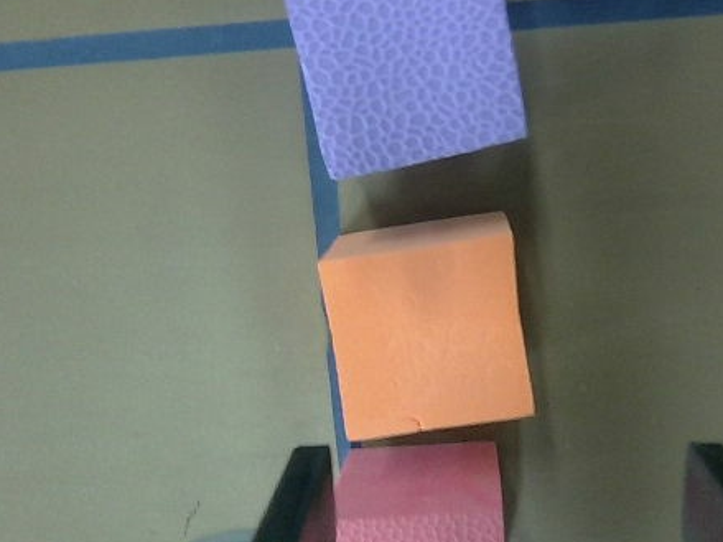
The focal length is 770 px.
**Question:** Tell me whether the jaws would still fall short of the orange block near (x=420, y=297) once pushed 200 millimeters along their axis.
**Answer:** No.

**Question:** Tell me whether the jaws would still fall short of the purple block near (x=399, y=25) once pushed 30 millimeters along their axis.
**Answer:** Yes.

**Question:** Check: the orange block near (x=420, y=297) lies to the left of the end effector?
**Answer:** Yes.

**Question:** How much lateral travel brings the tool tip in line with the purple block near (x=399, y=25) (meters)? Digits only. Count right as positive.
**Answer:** -0.029

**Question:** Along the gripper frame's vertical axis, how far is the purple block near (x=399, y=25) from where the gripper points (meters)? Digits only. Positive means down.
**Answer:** -0.098

